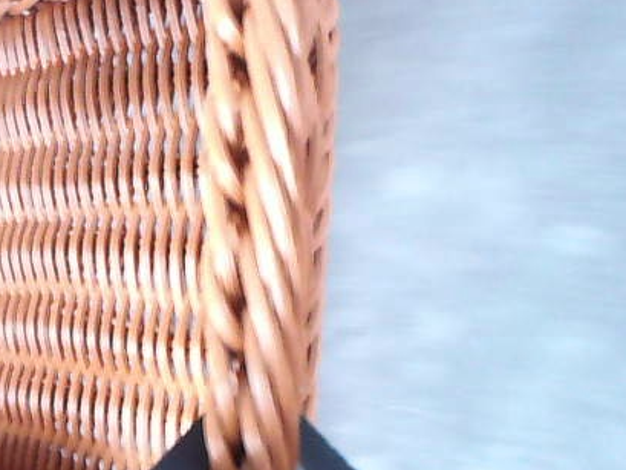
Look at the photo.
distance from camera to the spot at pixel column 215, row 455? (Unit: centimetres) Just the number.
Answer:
9.8
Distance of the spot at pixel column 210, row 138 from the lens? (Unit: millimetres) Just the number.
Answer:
103
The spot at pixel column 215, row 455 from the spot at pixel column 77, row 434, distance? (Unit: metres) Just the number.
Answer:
0.115
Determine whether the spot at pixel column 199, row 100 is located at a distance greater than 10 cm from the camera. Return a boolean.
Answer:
true
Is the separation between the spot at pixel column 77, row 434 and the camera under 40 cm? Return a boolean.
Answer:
true
